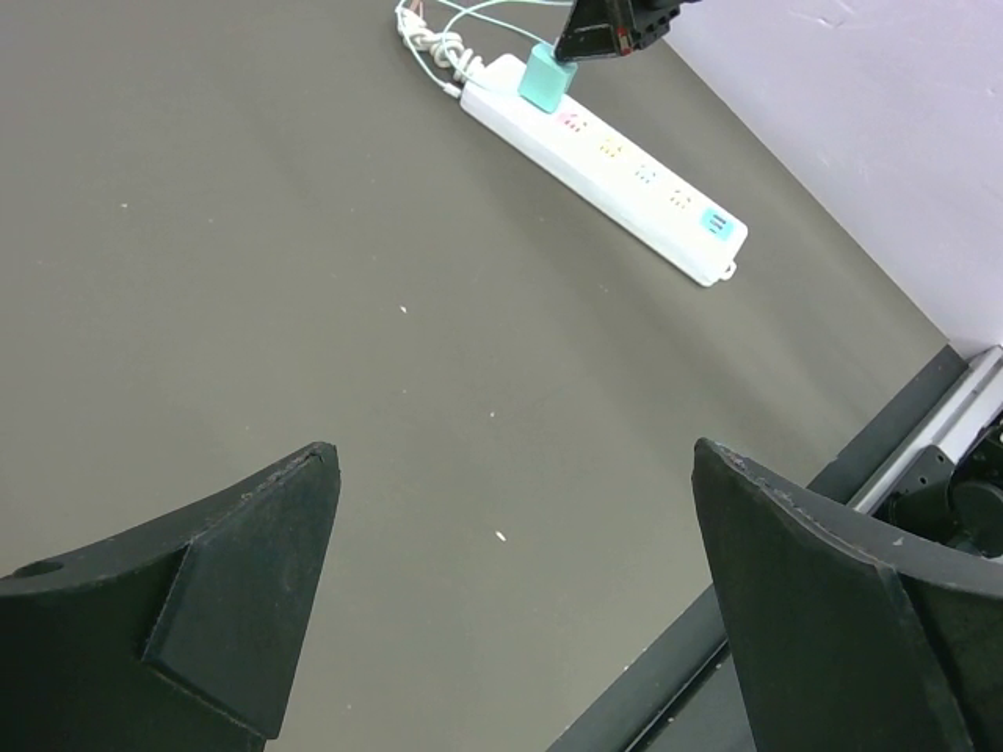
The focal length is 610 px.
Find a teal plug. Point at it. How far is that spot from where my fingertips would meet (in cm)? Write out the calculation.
Where the fingertips would meet: at (513, 455), depth ≈ 14.9 cm
Teal plug: at (544, 85), depth ≈ 57.1 cm
Ahead = object depth − fingertip depth = 57.1 − 14.9 = 42.2 cm
Right of the fingertips ≈ 3.2 cm
Down from the fingertips ≈ -29.2 cm
Total distance = √(ahead² + right² + down²) = √(42.2² + 3.2² + (-29.2)²) = 51.4 cm
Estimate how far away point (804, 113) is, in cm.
73.0
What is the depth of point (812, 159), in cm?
74.1
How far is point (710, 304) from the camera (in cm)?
57.9
